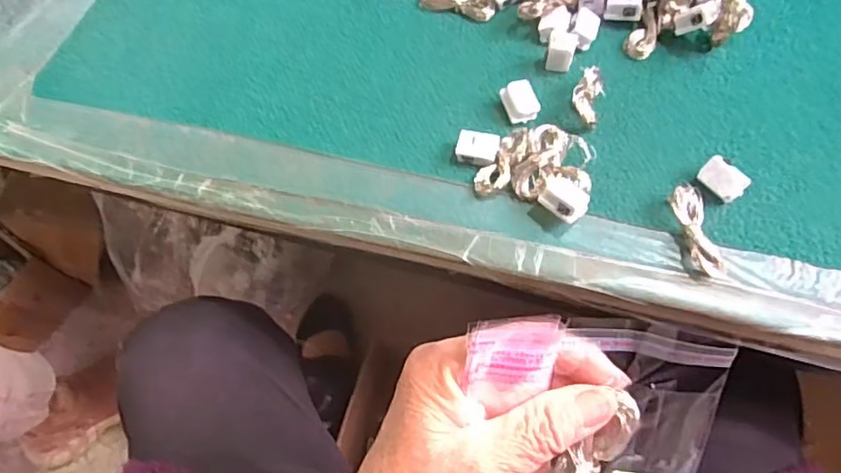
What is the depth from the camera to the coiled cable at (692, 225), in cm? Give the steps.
Edges: (679, 185), (712, 277)
Actual span across the line of sight ≈ 6.1 cm
Apparent span = √((712 − 679)² + (277 − 185)²) = 98 px
Focal length ≈ 590 px
Depth = focal length × actual span / apparent span = 590 × 6.1 / 98 = 36.7 cm
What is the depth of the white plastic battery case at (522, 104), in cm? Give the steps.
Edges: (511, 81), (528, 121)
Actual span across the line of sight ≈ 3.1 cm
Apparent span = √((528 − 511)² + (121 − 81)²) = 43 px
Depth = focal length × actual span / apparent span = 590 × 3.1 / 43 = 42.5 cm
